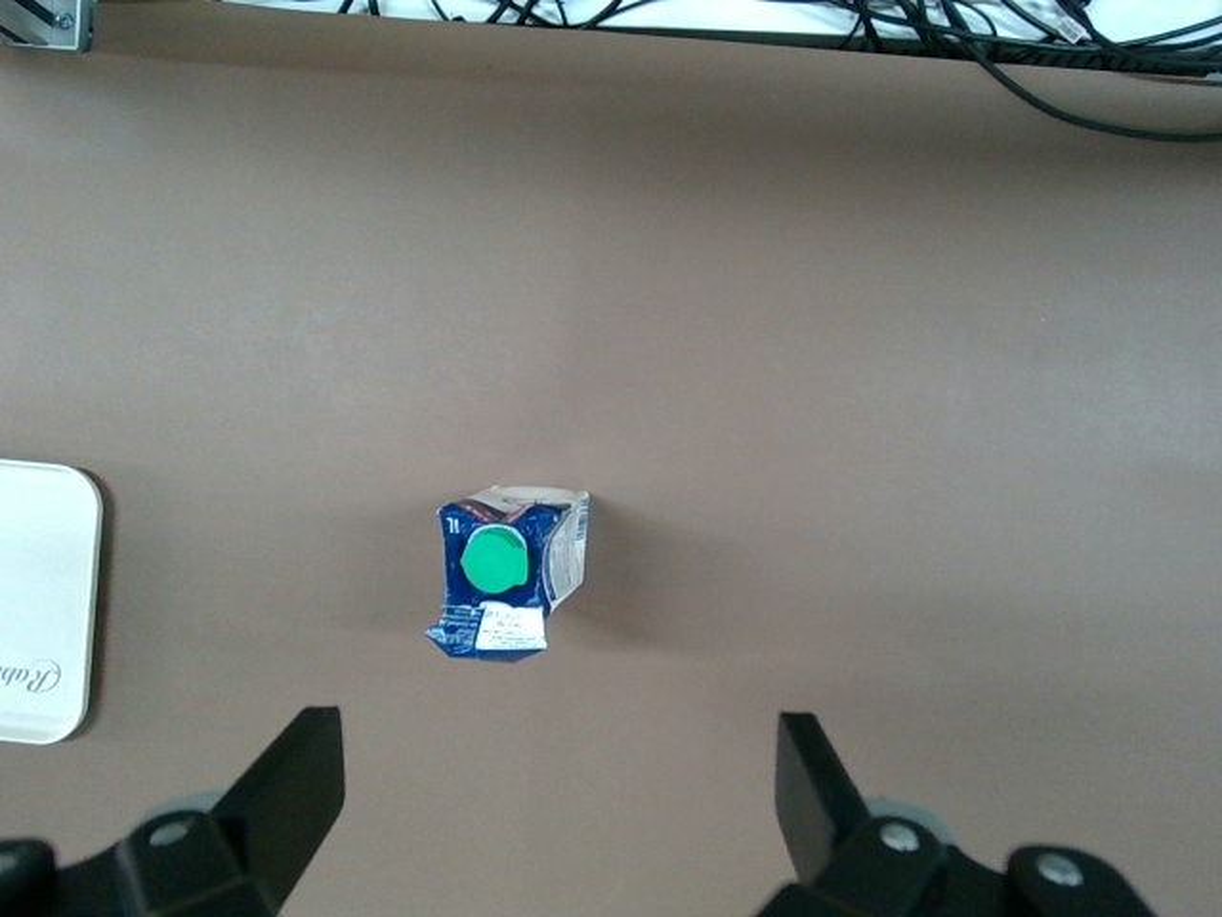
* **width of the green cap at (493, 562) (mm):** 34
